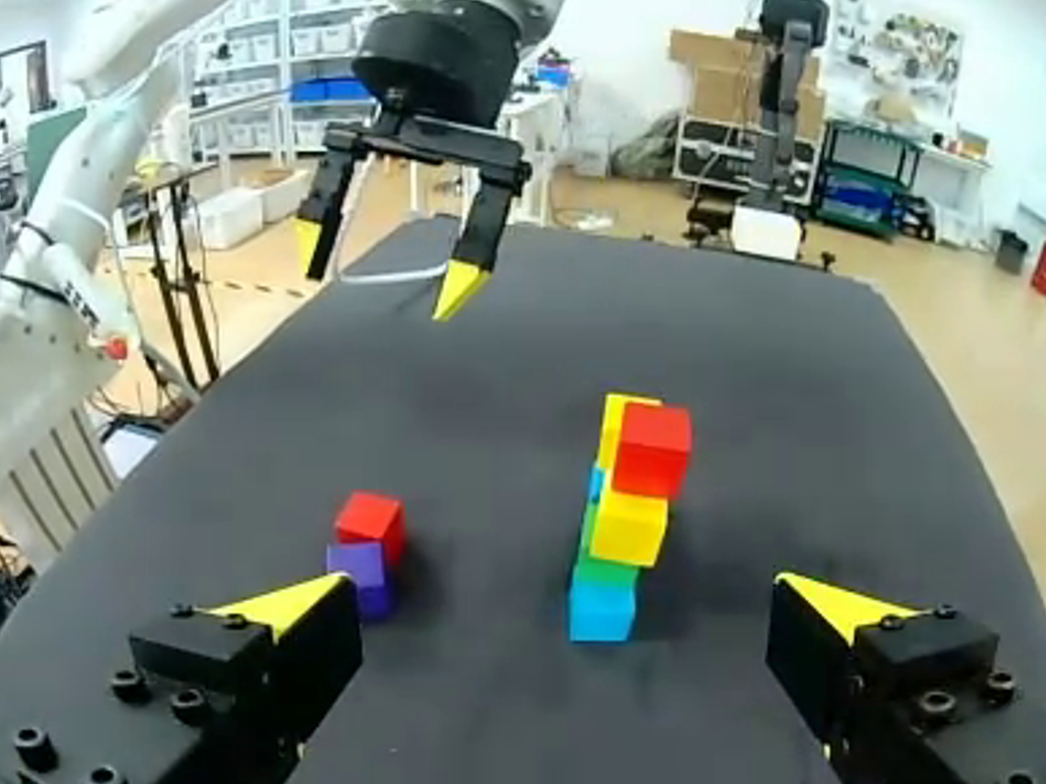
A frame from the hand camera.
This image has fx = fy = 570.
<question>Measuring how far the red cube at (655, 444) is from the purple cube at (347, 558), with the tape's end hooked on the purple cube at (347, 558), which way does the tape run across the photo: right or left?</question>
<answer>right</answer>
<question>Would 'it's to the left of the purple cube at (347, 558)' be a correct hint for locating the yellow cube at (631, 531) in this photo?</question>
<answer>no</answer>
